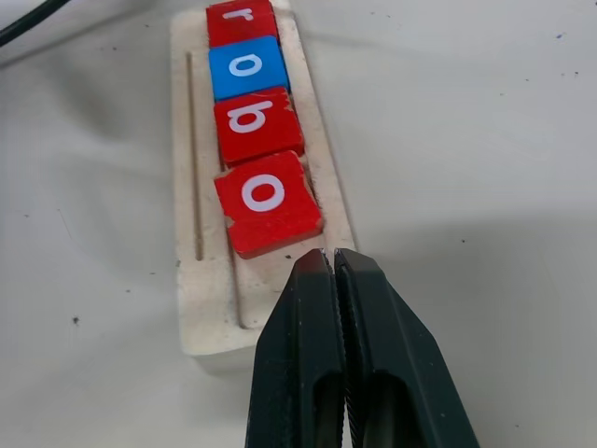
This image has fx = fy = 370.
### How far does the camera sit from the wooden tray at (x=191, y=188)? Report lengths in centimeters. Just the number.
14.1

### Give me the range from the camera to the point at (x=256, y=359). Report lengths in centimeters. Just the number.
6.5

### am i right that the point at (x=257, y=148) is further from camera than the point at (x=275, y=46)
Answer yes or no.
no

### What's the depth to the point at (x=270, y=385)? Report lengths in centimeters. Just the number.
6.0

